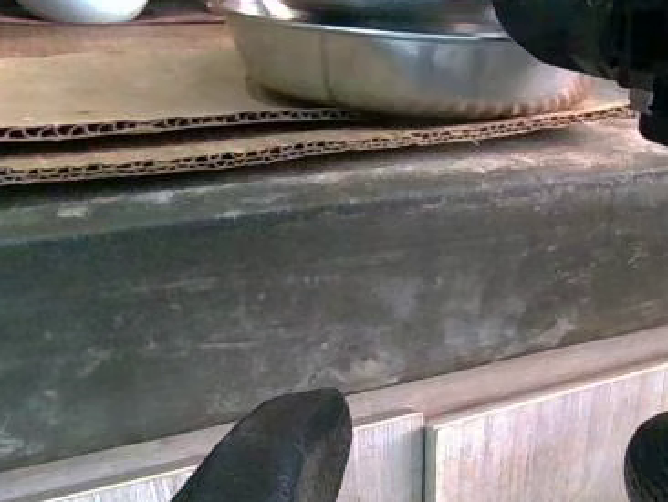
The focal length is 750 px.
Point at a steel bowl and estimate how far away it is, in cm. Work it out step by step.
Position in the image: (468, 77)
Opposite edges: (236, 41), (583, 94)
Apparent size = √((583 - 236)² + (94 - 41)²) = 351 px
True size ≈ 13.5 cm
Depth = focal length · true size / apparent size = 750 · 13.5 / 351 = 28.8 cm
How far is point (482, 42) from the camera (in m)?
0.25
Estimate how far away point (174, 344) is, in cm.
22.7
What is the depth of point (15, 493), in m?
0.23
